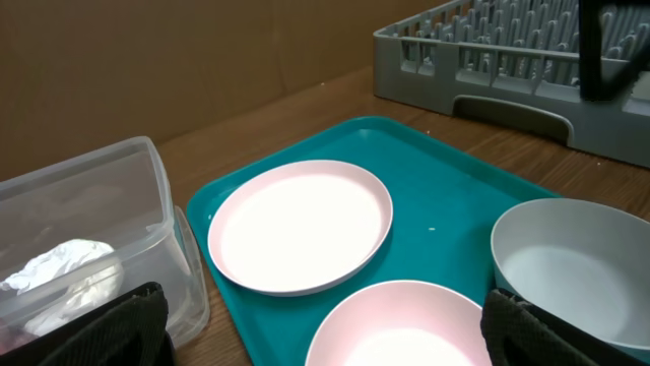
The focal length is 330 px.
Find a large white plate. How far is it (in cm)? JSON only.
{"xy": [301, 224], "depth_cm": 34.6}
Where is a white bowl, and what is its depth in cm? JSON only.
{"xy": [404, 323], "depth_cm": 22.7}
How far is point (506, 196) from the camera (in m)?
0.339
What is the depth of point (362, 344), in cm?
22.0
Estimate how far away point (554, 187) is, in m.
0.344
